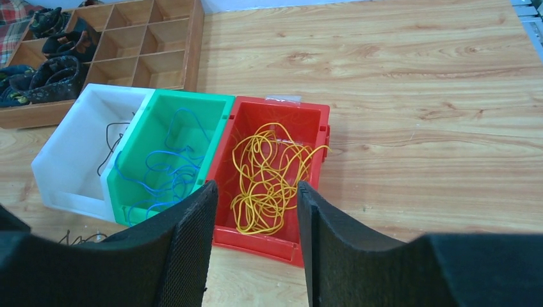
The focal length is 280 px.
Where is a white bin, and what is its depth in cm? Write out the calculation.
Position in the image: (74, 151)
Edges: (67, 210), (105, 85)
Apparent size = sqrt((105 - 67)^2 + (210 - 85)^2) = 131 px
Physical size ≈ 18.4 cm
Distance from the camera = focal length * physical size / apparent size = 280 * 18.4 / 131 = 39.3 cm
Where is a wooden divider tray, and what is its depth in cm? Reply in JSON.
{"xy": [150, 45], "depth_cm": 51.6}
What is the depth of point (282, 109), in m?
0.341
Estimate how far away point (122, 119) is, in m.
0.461
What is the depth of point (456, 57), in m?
0.433
